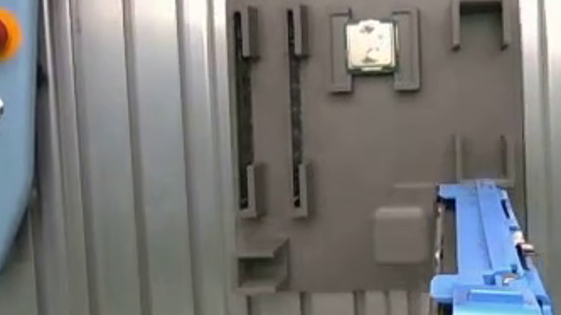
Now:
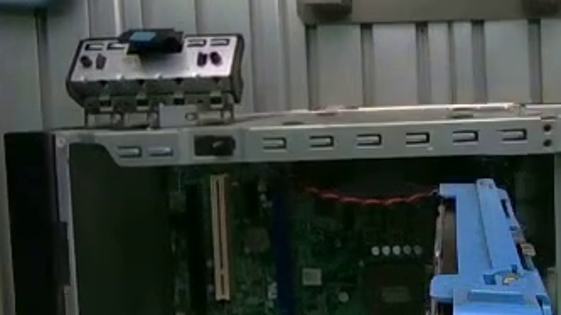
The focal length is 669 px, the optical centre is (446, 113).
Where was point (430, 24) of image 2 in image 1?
[367, 292]
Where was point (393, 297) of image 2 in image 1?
out of view
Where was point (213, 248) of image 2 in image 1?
out of view
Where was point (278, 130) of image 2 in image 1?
out of view
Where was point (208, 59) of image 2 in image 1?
out of view
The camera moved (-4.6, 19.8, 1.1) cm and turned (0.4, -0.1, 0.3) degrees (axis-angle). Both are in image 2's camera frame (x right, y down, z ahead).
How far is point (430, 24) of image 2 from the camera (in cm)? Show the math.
Same point in image 1: (367, 292)
Lens distortion: small
Without the rotation = (367, 292) rotated by (-0.4, 0.1, -0.3) degrees = (369, 297)
Disparity in y = 297 - 24 = 273 px
Pixels from centre = 297 - 113 = 184 px
Depth = (focal length · move down - pixels from centre · move ahead) / disparity = (669 · 19.8 - 184 · 1.1) / 273 = (13246.2 - 202.4) / 273 = 13043.8 / 273 = 47.8 cm
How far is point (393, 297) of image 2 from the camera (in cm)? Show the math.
Same point in image 1: out of view, so can't triangulate
Estimated depth ≈ 46.4 cm
